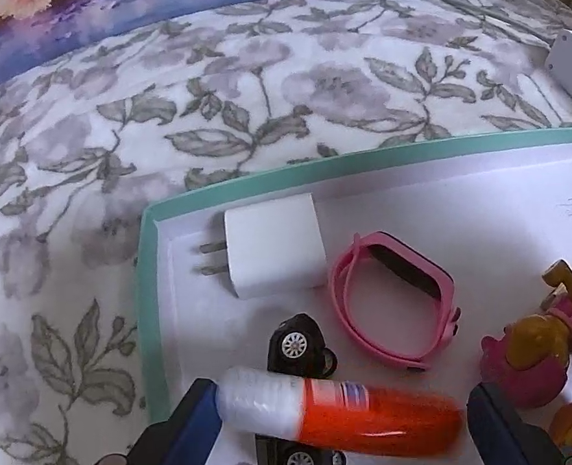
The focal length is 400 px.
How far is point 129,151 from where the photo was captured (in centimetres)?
25.5

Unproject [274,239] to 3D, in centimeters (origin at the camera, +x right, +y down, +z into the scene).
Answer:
(-0.5, 0.3, 17.3)

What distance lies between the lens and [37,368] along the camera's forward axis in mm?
182

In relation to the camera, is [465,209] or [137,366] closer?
[137,366]

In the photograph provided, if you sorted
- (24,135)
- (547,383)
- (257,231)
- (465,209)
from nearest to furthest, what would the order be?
(547,383) → (257,231) → (465,209) → (24,135)

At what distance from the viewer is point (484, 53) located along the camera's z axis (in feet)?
0.937

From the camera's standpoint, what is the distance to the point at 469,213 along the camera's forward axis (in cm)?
20.0

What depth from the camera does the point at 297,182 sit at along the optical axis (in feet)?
0.650

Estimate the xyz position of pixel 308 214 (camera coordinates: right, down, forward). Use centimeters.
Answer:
(1.0, -0.8, 17.7)

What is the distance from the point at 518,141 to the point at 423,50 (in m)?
0.119

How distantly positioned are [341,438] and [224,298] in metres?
0.107

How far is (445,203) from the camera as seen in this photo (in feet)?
0.671

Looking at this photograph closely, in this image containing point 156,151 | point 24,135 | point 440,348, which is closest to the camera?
point 440,348

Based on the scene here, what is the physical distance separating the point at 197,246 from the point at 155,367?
70 mm

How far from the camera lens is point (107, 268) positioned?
209 mm

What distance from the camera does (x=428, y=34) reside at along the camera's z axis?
0.986ft

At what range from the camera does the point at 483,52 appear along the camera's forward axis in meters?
0.286

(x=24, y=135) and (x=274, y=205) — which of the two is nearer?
(x=274, y=205)

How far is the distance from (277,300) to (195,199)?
63 mm

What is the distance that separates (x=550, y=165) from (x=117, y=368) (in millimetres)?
281

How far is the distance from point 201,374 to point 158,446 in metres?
0.095

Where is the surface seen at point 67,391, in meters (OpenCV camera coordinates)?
(-0.118, 0.078, 0.174)

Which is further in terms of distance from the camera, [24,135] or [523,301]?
[24,135]
